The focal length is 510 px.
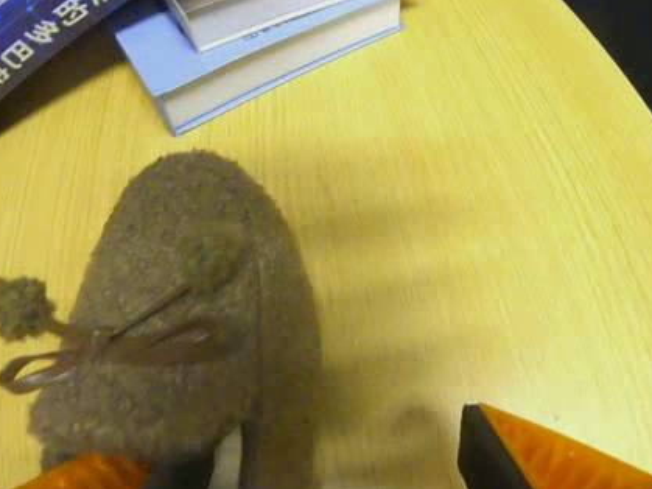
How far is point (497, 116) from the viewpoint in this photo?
0.262 meters

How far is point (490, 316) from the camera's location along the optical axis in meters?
0.202

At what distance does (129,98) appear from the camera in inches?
11.91

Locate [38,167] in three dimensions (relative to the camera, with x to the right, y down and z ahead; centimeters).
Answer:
(-18.0, -5.3, 27.9)

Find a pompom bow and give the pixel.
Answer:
[210,260]

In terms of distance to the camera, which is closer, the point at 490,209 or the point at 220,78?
the point at 490,209

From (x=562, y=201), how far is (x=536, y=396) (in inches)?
4.27

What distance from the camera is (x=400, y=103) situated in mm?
275

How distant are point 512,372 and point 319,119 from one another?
18.1 centimetres

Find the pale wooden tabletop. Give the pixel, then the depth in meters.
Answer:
(512, 153), 0.247 meters

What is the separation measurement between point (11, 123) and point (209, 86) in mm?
163

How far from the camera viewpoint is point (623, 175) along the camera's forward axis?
0.232m

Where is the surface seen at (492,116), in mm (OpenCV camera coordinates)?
(92, -81, 262)

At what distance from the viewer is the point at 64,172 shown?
27.4 cm

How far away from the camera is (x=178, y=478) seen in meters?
0.112

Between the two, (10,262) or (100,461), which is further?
(10,262)

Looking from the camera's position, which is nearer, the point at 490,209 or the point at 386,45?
the point at 490,209

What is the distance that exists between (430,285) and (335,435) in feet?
0.266

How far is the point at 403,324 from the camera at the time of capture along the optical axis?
0.672 feet
